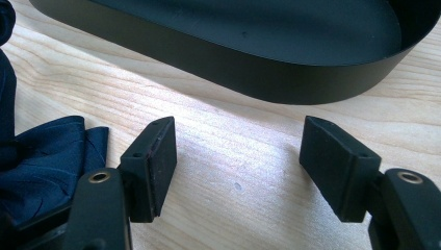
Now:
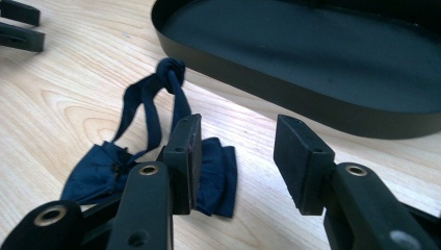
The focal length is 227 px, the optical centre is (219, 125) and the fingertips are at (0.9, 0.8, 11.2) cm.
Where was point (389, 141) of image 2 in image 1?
[309, 106]
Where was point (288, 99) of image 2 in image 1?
[190, 59]
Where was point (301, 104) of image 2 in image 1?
[209, 67]
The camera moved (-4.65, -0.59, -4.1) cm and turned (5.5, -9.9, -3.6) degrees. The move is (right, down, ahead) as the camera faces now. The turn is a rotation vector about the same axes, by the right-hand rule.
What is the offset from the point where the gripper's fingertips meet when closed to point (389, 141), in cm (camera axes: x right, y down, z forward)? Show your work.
Same point in image 1: (309, 106)
Lens distortion: small
With the camera's turn undone = (309, 106) rotated by (-5.5, 9.9, 3.6) degrees = (358, 135)
Disparity in x = 358 - 389 = -31 px
Pixels from centre = 358 - 219 = 139 px
Depth = (focal length · move right - pixels from centre · move ahead) / disparity = (227 · (-4.65) - 139 · (-4.1)) / (-31) = (-1055.55 - (-569.9)) / (-31) = -485.65 / (-31) = 15.7 cm
Right of the camera ≈ 11.9 cm
Down from the camera ≈ 1.1 cm
From the fingertips = (right, down, depth) - fingertips = (11.9, 1.1, 15.7) - (0.9, 0.8, 11.2) = (11.0, 0.3, 4.5) cm
Between the fingers? no
